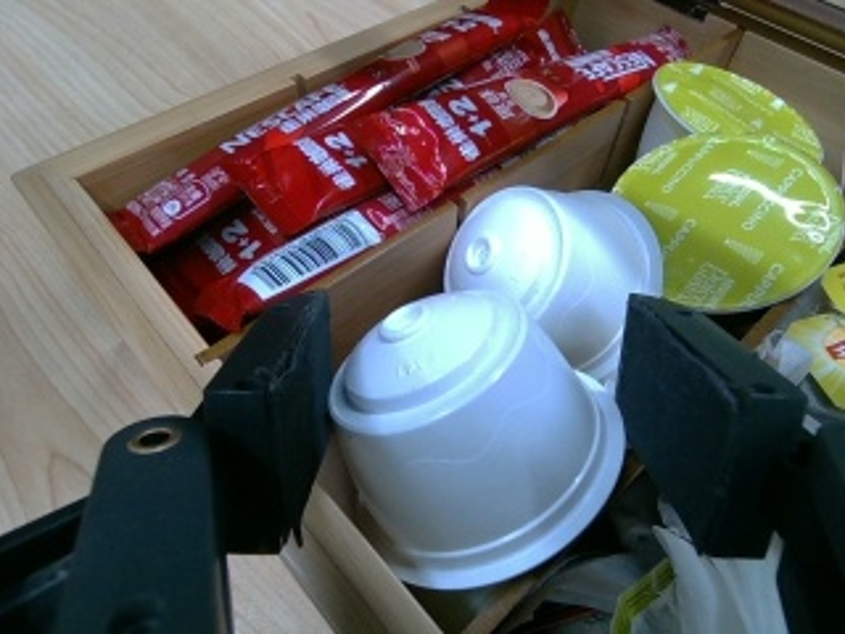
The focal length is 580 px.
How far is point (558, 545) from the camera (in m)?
0.086
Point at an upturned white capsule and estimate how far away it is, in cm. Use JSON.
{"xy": [471, 437], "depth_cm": 7.7}
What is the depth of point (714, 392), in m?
0.070
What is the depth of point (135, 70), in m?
0.296
